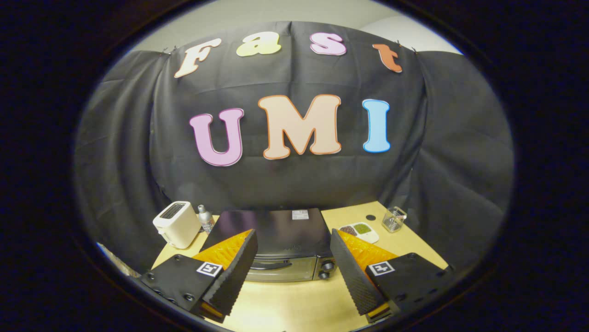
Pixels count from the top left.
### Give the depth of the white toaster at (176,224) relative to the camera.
About 40.7 centimeters.

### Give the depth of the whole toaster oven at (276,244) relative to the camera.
About 32.3 centimeters.

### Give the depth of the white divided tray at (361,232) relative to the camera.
About 56.8 centimeters.

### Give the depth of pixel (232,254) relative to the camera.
About 8.9 centimeters.

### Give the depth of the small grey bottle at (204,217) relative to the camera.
About 48.6 centimeters.

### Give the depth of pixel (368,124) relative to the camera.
About 66.0 centimeters.

